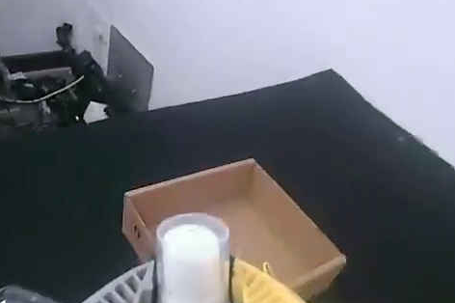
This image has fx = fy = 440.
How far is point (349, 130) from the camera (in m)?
0.676
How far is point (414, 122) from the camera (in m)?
0.708
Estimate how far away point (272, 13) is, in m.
0.869
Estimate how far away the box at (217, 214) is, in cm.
44.8
